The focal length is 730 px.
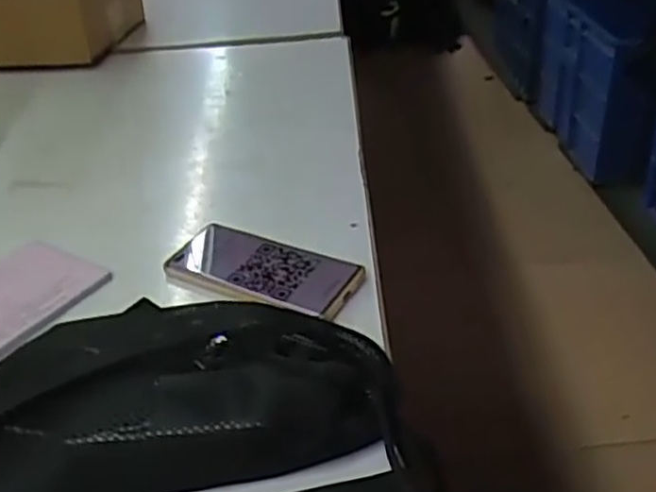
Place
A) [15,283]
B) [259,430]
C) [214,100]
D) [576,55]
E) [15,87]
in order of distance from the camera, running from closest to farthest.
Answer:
1. [259,430]
2. [15,283]
3. [214,100]
4. [15,87]
5. [576,55]

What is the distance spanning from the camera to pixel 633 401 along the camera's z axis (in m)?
1.992

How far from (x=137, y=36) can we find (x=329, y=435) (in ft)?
2.840

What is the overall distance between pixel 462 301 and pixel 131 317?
1.525 m

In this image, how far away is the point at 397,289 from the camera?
1.921 metres

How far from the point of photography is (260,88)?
1.084 metres

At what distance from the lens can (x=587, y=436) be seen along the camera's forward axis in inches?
77.31

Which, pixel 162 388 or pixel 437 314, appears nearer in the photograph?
pixel 162 388

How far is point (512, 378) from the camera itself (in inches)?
78.30

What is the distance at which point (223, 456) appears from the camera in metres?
0.431

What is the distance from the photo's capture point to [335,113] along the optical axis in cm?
128.8

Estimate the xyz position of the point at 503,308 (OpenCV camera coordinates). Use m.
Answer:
(0.490, 0.174, 2.034)

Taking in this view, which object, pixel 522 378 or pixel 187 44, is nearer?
pixel 187 44

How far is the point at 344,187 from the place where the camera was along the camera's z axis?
144.3 centimetres

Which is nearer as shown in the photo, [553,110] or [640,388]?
[640,388]

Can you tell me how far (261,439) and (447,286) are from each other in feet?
5.190

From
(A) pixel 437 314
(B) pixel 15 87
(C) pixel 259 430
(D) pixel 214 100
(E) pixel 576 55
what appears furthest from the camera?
(E) pixel 576 55

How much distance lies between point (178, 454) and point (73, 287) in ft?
0.829

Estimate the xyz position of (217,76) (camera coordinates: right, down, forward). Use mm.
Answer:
(-149, -229, 979)

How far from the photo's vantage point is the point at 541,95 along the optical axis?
2.493m

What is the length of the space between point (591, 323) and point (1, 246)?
1755 millimetres

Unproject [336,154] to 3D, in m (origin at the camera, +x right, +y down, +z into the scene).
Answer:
(0.016, -0.172, 1.362)

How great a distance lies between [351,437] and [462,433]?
5.002 ft
